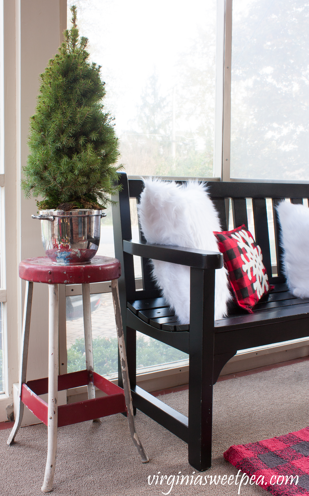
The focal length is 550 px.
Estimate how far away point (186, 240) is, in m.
1.674
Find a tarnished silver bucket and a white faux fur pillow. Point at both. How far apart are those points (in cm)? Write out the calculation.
Tarnished silver bucket: pixel (70, 234), depth ≈ 150.7 cm
White faux fur pillow: pixel (181, 230), depth ≈ 168.8 cm
Offset in the image plane ≈ 31.5 cm
Depth offset = 168.8 - 150.7 = 18.1 cm
Distance = √(offset in the image plane² + depth offset²) = √(31.5² + 18.1²) = 36.3 cm
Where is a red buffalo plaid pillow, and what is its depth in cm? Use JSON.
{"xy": [243, 266], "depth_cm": 186.1}
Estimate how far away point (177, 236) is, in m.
1.698
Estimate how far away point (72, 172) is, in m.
1.490
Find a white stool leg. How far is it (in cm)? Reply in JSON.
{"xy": [51, 387], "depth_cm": 149.8}
